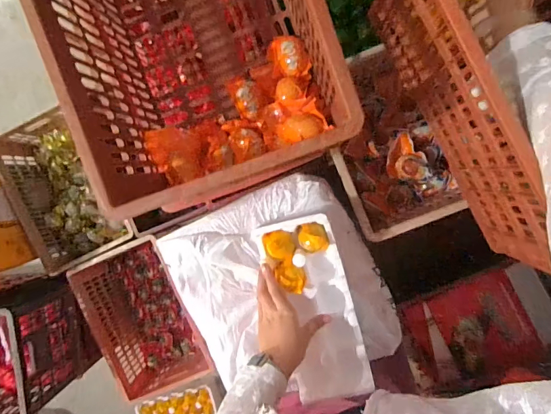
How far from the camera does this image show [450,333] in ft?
3.728

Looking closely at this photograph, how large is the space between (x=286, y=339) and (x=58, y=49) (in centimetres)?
45.7

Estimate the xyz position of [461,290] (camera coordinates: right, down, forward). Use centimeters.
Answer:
(54.5, 24.3, 110.9)

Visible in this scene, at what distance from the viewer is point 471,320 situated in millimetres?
1101

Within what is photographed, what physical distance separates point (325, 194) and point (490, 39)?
1.025 feet

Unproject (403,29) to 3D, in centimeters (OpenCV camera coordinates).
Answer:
(19.0, -26.3, 55.8)

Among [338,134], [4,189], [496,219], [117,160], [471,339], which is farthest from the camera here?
[4,189]

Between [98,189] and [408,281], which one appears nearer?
[98,189]

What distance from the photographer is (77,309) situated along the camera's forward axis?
1.251 metres

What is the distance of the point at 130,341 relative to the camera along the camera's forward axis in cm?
135.6

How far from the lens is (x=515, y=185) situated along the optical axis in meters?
0.467

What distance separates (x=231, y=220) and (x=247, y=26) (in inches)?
12.84

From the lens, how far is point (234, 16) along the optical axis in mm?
639

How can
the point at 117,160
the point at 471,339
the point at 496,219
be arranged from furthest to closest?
the point at 471,339 > the point at 496,219 > the point at 117,160

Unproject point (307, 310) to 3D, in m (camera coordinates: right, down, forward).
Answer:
(0.052, 0.168, 0.627)

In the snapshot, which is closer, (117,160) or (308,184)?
(117,160)

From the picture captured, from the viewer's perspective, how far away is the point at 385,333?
25.34 inches

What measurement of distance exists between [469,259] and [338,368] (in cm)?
65.5

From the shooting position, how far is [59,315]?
1200 mm

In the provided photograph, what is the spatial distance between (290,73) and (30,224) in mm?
1050

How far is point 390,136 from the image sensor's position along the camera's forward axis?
0.752 m

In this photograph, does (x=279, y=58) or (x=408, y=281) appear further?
(x=408, y=281)

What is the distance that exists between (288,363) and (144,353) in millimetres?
1011
